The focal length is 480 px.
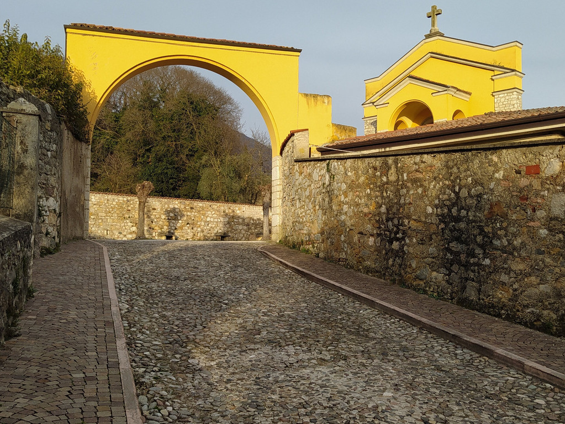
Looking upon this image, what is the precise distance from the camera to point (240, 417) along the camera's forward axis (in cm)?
355

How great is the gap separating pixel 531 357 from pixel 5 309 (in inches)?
197

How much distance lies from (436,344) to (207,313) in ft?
9.43

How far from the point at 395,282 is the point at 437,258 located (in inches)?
44.0

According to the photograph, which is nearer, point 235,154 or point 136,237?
point 136,237

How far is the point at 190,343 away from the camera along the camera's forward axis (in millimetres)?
5149

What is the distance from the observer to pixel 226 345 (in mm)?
5152

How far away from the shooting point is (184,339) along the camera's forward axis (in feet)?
17.2

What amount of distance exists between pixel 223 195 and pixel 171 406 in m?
25.0

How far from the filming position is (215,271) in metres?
9.33

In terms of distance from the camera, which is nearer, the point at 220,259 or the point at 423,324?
the point at 423,324

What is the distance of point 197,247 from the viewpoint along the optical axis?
1315 centimetres

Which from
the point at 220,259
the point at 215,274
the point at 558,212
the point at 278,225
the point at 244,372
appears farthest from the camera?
the point at 278,225

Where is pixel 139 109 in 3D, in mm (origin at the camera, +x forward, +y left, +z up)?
(30595, 9033, 6488)

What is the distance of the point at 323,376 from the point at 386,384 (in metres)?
0.56

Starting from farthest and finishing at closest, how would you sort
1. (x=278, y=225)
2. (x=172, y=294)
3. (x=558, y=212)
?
1. (x=278, y=225)
2. (x=172, y=294)
3. (x=558, y=212)

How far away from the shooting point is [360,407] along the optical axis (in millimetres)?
3741

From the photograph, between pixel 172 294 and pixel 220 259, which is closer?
pixel 172 294

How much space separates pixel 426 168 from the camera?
7896mm

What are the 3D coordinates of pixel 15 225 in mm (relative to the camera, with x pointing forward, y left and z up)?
(5548, 3057, -152)

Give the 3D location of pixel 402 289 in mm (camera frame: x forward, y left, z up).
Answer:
(7946, -1979, -1280)

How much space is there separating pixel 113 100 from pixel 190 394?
3130 cm

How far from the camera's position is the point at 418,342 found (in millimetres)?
5456
